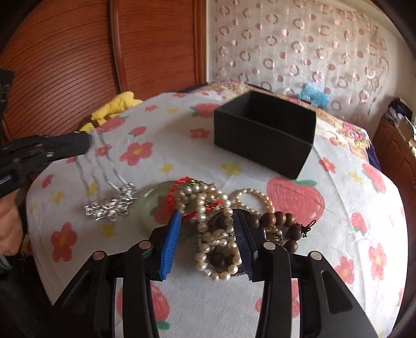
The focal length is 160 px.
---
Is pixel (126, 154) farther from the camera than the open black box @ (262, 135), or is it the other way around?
pixel (126, 154)

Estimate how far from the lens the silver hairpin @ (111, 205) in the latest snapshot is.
16.3 centimetres

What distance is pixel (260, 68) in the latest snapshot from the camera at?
162.1 centimetres

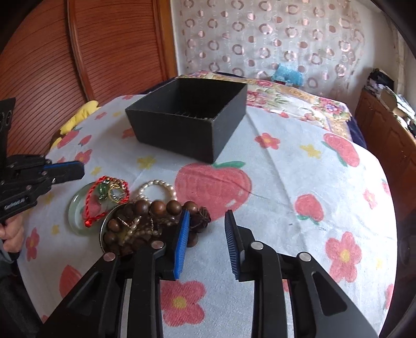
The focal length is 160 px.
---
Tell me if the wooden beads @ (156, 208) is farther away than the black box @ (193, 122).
no

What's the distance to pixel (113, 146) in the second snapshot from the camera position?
22.3 centimetres

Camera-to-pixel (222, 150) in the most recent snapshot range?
19.6 centimetres

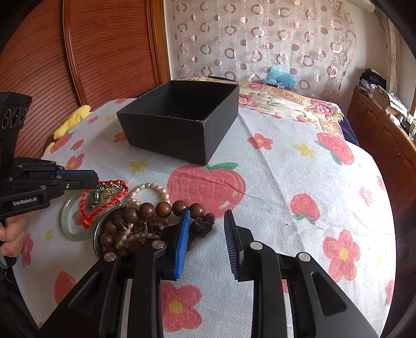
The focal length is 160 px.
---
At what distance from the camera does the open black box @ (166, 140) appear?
17.4 centimetres

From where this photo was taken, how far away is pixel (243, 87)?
111.9 centimetres

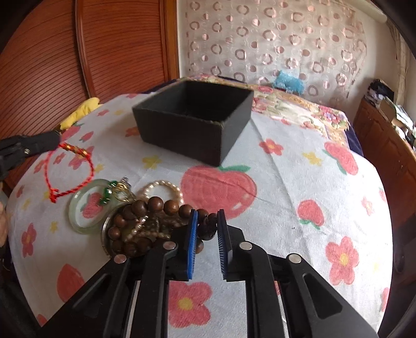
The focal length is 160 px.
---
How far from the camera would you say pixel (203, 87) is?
24.4 centimetres

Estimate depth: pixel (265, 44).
130.9 centimetres

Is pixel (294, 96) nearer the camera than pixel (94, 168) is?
no

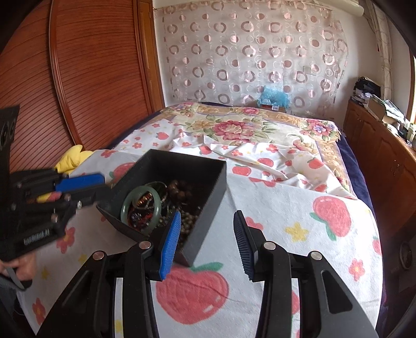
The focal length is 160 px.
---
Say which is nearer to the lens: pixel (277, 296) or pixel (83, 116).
pixel (277, 296)

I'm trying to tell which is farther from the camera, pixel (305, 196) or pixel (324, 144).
pixel (324, 144)

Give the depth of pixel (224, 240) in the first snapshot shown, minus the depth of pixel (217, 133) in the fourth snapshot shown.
-3.2 centimetres

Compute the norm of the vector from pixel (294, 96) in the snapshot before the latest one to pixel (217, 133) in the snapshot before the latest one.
126.0 centimetres

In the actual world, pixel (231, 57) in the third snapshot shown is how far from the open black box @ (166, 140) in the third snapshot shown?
200.9 centimetres

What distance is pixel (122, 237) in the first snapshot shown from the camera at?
13.7 centimetres

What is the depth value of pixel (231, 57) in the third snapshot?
156.2 centimetres

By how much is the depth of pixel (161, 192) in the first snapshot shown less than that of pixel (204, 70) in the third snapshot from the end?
163.9 centimetres

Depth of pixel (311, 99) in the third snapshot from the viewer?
98.1 centimetres

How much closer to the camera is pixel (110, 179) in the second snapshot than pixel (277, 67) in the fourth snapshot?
129.2 centimetres

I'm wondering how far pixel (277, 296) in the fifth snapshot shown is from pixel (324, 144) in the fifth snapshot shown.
109.9 centimetres

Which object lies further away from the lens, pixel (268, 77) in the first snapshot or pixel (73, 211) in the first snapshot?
pixel (268, 77) in the first snapshot

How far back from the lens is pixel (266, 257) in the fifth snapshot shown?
7.0 centimetres

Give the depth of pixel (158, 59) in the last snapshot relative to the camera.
172.8 centimetres

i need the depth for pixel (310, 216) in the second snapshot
13.0 centimetres

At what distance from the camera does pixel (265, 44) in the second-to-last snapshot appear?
130.6 centimetres

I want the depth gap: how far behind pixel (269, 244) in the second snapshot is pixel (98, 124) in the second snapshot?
16.9 centimetres

